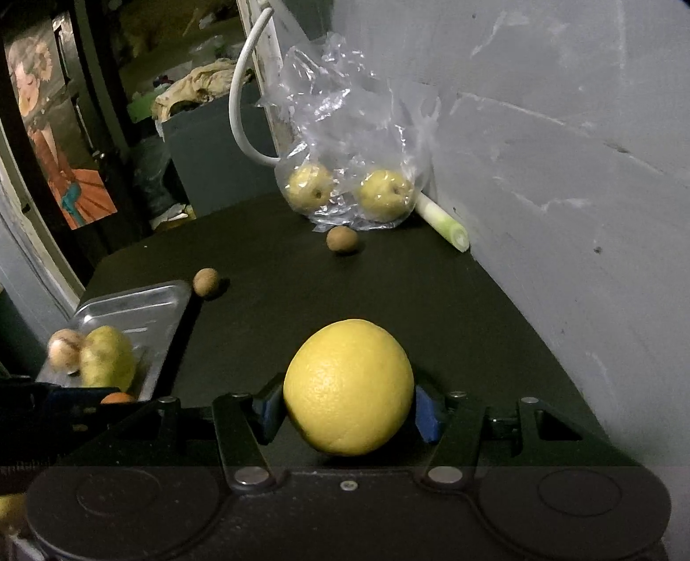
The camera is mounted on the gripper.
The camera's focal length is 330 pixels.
Which would the camera see as farther away: the surface at (340, 425) or the surface at (399, 159)?
the surface at (399, 159)
Give me the range from the camera to the surface at (257, 216).
42.1 cm
Is the camera closer to the surface at (144, 518) than to the surface at (78, 200)? Write 1 for yes and 0 for no.
1
